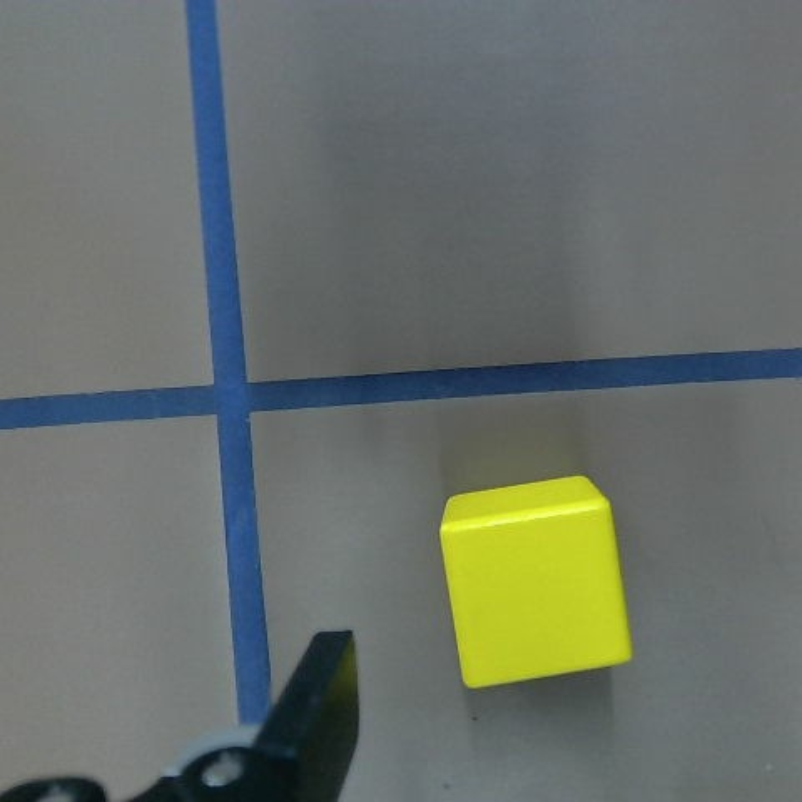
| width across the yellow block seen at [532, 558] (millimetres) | 49 |
